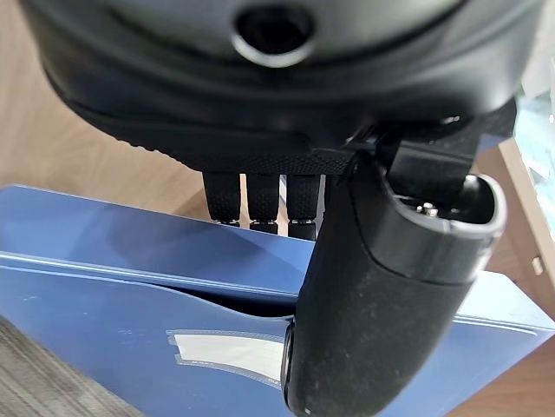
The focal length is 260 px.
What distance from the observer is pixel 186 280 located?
97 mm

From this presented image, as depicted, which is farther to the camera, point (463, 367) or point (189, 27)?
point (463, 367)

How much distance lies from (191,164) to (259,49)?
0.212 feet

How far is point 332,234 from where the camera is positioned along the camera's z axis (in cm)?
6.8

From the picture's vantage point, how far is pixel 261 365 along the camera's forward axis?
0.117 metres

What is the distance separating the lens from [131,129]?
62 mm

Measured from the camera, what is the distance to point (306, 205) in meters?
0.144

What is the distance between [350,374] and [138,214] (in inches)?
3.86

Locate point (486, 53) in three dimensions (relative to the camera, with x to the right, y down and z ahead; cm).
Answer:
(3.2, -2.7, 4.3)

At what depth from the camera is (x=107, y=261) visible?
0.098 m

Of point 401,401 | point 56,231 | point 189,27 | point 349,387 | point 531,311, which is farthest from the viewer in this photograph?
point 401,401

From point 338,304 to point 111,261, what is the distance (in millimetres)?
85

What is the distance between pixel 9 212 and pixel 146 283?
0.058 metres

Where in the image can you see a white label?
(229, 354)

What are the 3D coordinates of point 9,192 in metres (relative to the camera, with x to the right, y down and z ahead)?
(-0.111, -0.010, 0.103)

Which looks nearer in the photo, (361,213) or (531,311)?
(361,213)

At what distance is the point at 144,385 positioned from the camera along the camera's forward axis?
141 millimetres

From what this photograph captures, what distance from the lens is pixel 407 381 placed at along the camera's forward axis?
0.240 feet
